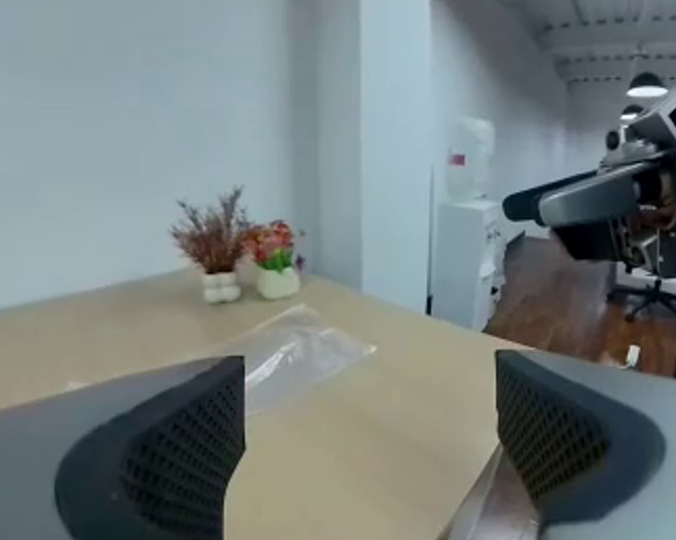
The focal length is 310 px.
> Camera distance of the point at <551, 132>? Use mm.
3928 mm or so.
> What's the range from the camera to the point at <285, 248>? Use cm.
79.4 cm from the camera.
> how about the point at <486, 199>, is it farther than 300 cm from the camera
No
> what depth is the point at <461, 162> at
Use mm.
It's roughly 1584 mm from the lens.
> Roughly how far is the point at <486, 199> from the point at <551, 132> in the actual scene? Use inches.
About 146.3 in apart.
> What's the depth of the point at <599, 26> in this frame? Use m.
It's 2.578 m away.
